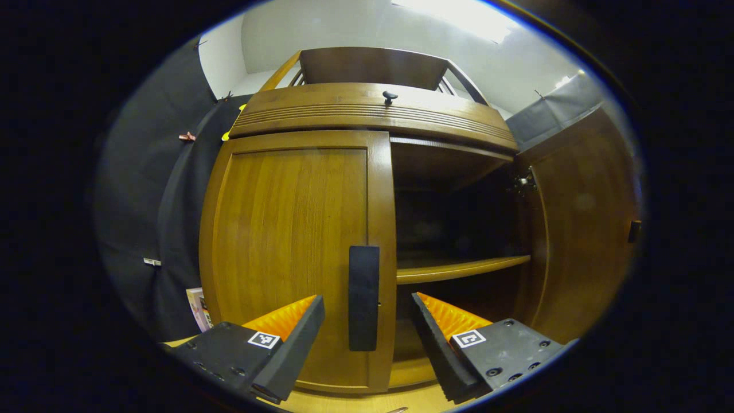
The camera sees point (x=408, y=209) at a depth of 57 cm.
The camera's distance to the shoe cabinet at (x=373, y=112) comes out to 26 cm.
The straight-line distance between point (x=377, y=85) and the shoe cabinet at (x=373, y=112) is 10 cm.
